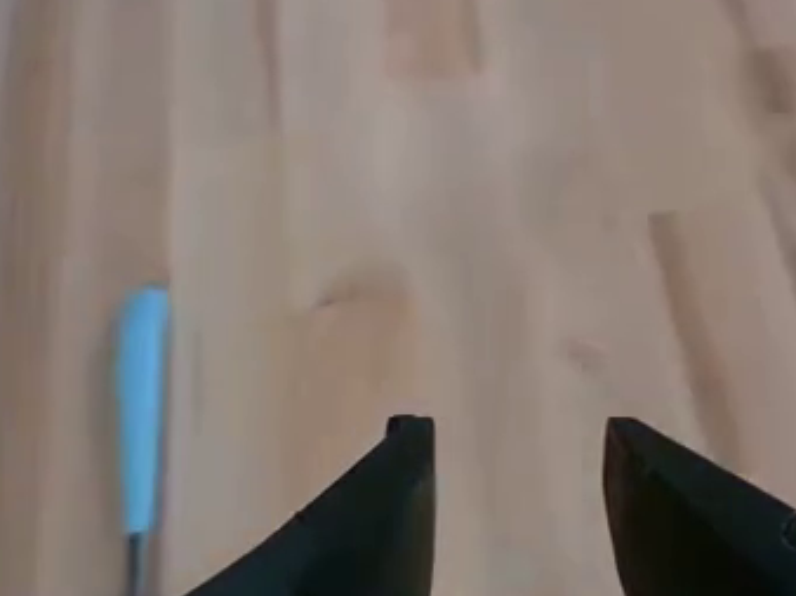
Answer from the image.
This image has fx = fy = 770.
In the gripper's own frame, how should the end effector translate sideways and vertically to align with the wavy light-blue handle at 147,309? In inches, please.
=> 4.9 to the left / 1.4 down
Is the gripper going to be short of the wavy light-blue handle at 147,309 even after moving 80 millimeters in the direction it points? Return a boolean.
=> True
